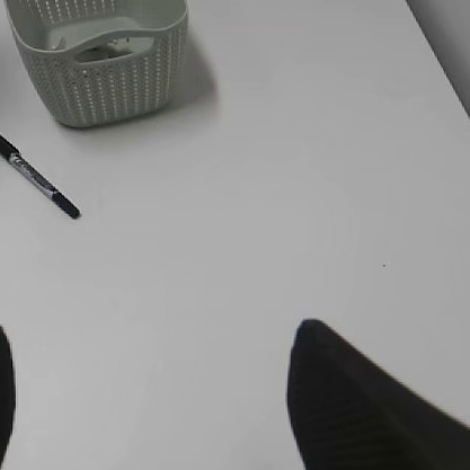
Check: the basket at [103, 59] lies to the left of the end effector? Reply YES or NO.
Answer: YES
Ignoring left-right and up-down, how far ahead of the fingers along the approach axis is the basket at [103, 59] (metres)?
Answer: 0.424 m
